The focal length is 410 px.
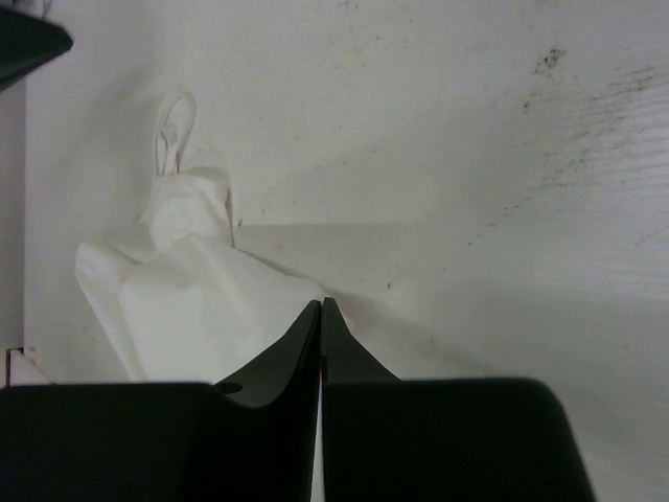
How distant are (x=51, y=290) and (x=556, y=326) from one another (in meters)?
0.602

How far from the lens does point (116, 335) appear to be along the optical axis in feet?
1.017

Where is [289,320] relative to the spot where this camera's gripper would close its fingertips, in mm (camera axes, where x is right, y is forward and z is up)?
(-23, 90, -19)

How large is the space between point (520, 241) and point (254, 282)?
0.156 meters

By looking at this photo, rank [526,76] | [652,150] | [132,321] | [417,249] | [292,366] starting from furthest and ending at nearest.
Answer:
[132,321] > [417,249] > [526,76] > [652,150] > [292,366]

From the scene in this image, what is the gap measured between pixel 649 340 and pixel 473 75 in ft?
0.400

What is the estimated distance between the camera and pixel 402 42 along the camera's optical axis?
7.76 inches

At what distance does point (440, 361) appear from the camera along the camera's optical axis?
0.186 m

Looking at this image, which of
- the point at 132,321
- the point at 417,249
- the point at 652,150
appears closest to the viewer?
the point at 652,150

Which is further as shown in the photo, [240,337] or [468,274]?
[240,337]

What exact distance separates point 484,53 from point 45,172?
59.7 centimetres

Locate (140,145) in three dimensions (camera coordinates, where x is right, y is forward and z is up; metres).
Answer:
(-0.178, 0.372, 0.099)

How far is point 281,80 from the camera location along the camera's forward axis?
0.252 m

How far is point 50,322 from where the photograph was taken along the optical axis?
54.4cm

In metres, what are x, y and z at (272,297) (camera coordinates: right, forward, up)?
(-0.038, 0.247, -0.026)

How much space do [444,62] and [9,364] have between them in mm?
803

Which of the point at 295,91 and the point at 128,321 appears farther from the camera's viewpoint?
the point at 128,321

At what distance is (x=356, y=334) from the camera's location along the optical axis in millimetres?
216

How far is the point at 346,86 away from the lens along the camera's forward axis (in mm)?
219

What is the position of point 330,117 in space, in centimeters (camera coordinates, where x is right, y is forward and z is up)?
(-0.3, 22.6, 7.6)

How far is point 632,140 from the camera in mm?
140

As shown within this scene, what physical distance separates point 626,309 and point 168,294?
261 millimetres

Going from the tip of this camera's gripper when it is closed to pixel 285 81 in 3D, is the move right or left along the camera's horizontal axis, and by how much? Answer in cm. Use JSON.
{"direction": "left", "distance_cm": 2.6}

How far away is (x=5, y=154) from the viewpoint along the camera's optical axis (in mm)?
653

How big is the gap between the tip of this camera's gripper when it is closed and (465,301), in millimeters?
68

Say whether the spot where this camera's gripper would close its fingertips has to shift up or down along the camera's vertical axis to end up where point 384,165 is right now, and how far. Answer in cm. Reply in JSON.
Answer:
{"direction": "up", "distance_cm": 6.3}

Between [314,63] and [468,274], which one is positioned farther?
[314,63]
